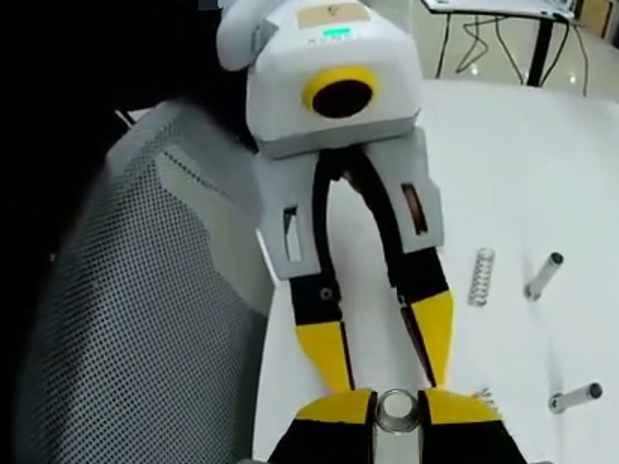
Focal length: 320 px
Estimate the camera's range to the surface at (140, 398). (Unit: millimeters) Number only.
182

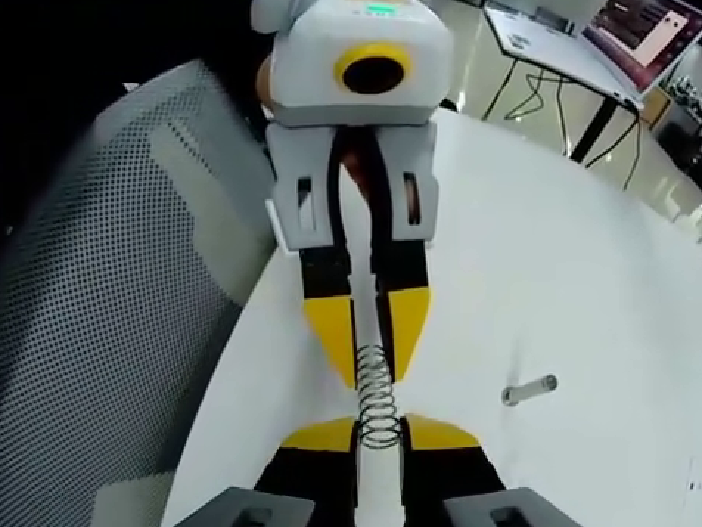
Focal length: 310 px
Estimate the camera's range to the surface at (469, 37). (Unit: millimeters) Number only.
2738

